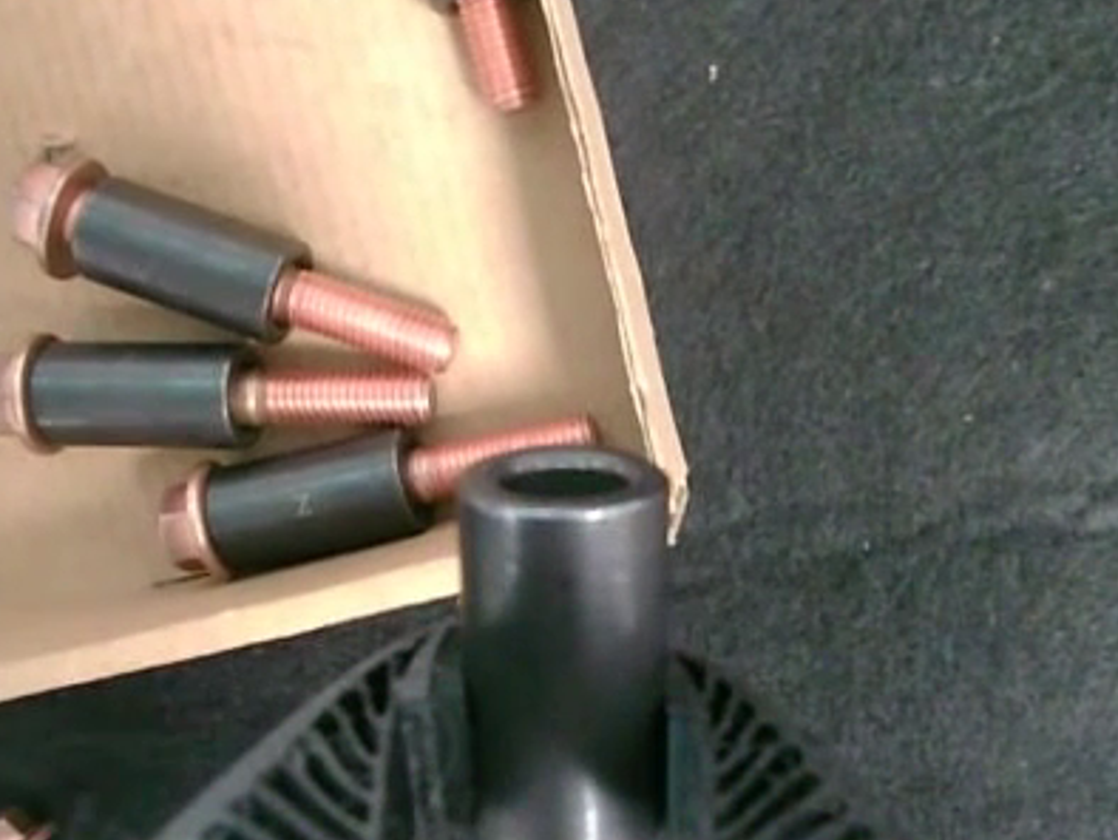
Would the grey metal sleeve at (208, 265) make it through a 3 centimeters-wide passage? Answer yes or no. yes
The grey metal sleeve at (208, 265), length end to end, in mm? 35
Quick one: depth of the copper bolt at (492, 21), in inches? 7.9
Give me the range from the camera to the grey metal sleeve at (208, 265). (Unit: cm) 20.7
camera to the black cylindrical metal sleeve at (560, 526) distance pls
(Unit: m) 0.114
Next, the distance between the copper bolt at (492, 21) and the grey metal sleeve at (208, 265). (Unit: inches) 2.4
